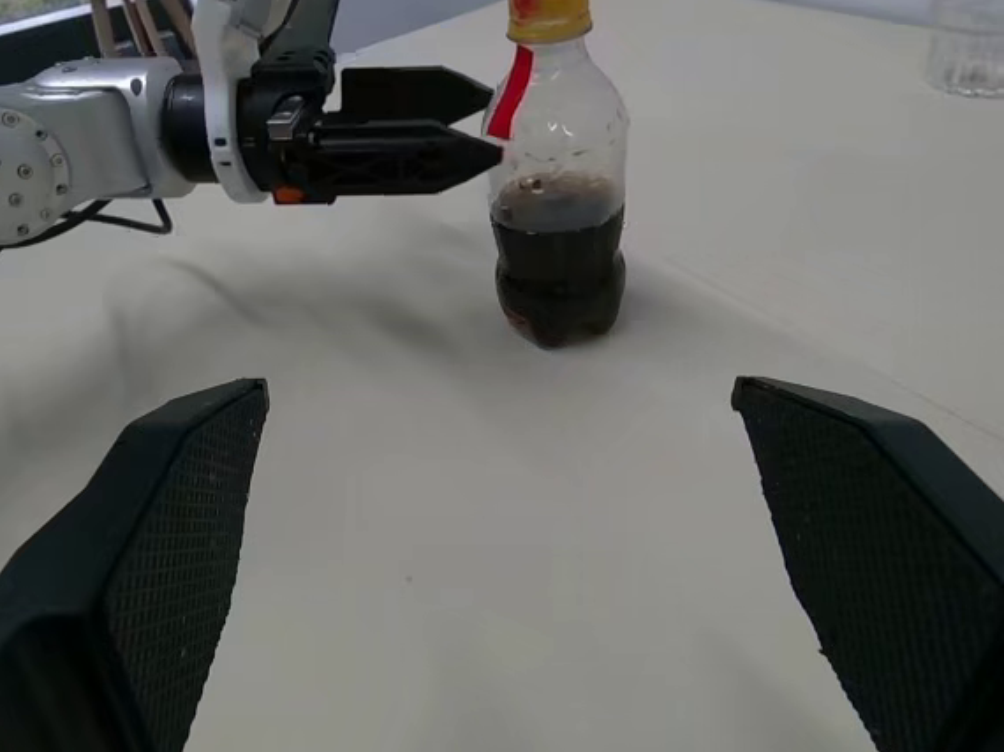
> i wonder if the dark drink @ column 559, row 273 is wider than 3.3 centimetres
Yes.
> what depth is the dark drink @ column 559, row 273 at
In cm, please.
31.1
